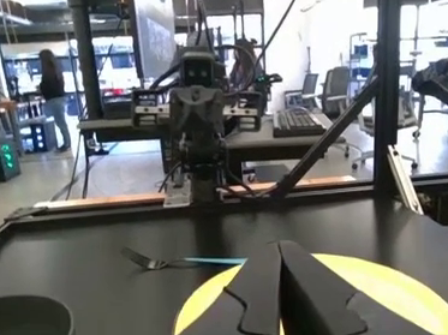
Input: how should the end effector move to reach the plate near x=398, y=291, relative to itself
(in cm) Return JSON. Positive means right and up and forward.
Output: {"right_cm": 15.3, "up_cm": -18.4, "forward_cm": 25.7}
